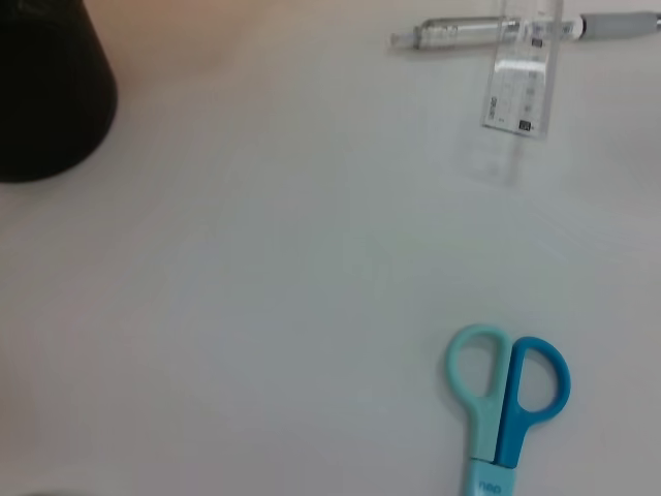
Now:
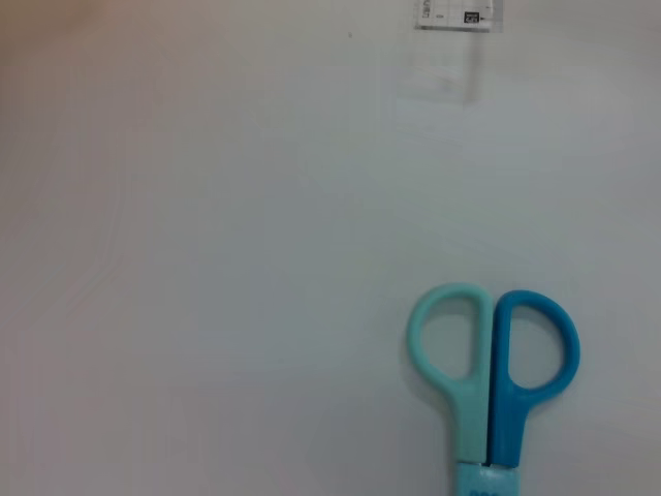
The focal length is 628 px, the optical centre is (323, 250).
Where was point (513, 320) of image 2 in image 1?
[525, 359]
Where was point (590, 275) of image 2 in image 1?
[583, 334]
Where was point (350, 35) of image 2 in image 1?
[425, 117]
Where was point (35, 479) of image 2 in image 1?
[146, 428]
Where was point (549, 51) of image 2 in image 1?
[575, 157]
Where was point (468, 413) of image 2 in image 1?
[484, 424]
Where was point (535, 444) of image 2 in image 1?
[529, 454]
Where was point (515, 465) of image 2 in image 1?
[514, 467]
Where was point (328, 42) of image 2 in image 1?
[408, 120]
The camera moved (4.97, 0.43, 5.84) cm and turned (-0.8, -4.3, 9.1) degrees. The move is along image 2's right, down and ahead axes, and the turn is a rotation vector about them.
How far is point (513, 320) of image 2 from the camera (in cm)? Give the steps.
In image 1: (525, 359)
Lens distortion: small
Without the rotation = (525, 359) rotated by (0.8, 4.3, -9.1) degrees = (592, 315)
Shift in x = 592 − 513 = 79 px
Pixels from centre = 592 − 323 = 269 px
Depth = (focal length × move right − pixels from centre × move ahead) ÷ shift = (628 × 4.97 − 269 × 5.84) ÷ 79 = (3121.16 − 1570.96) ÷ 79 = 1550.2 ÷ 79 = 19.6 cm
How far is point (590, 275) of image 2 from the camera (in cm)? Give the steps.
In image 1: (583, 334)
Lens distortion: small
Without the rotation = (583, 334) rotated by (0.8, 4.3, -9.1) degrees = (649, 281)
Shift in x = 649 − 590 = 59 px
Pixels from centre = 649 − 323 = 326 px
Depth = (focal length × move right − pixels from centre × move ahead) ÷ shift = (628 × 4.97 − 326 × 5.84) ÷ 59 = (3121.16 − 1903.84) ÷ 59 = 1217.32 ÷ 59 = 20.6 cm
